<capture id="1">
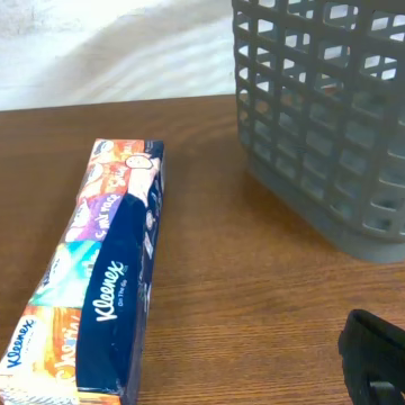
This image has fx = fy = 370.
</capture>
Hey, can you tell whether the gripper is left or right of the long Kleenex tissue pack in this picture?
right

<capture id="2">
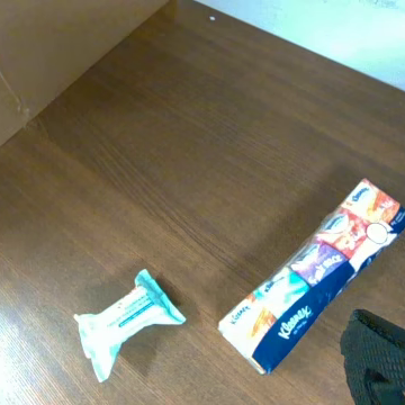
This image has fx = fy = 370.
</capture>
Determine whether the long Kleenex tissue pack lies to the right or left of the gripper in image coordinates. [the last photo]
right

